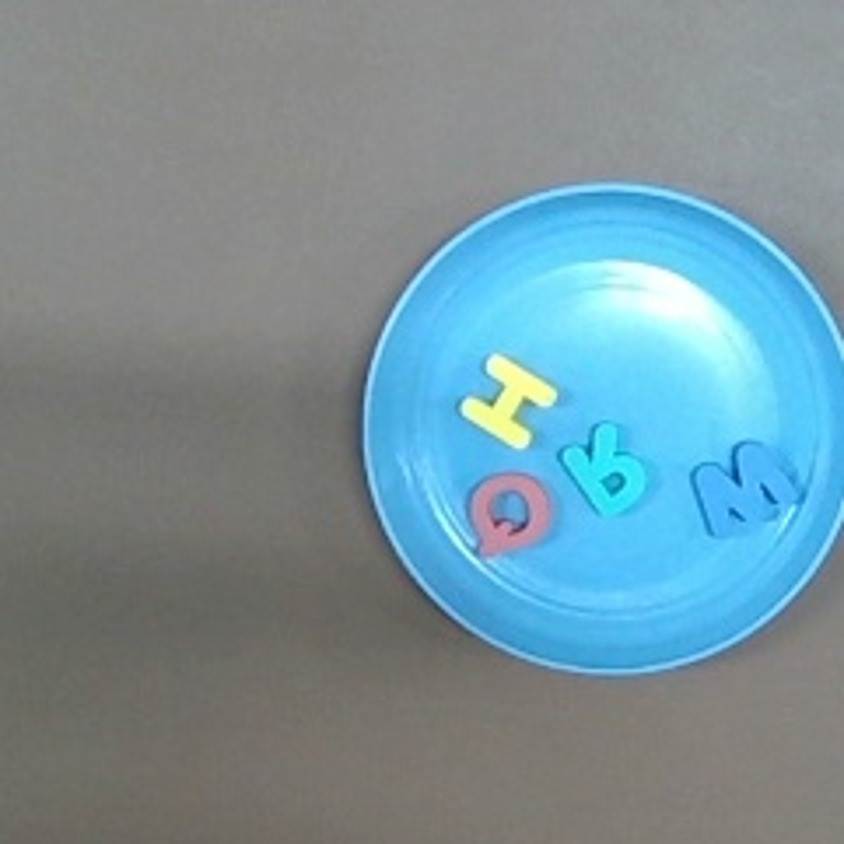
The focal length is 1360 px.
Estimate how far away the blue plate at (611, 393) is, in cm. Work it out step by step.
Real size ≈ 19.7 cm
Edge pixels: (612, 187), (612, 674)
Apparent size = 674 - 187 = 487 px
Distance from the camera = focal length * real size / apparent size = 1360 * 19.7 / 487 = 55.0 cm
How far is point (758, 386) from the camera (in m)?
0.56
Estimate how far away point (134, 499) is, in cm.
57.4
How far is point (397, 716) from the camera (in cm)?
58.6
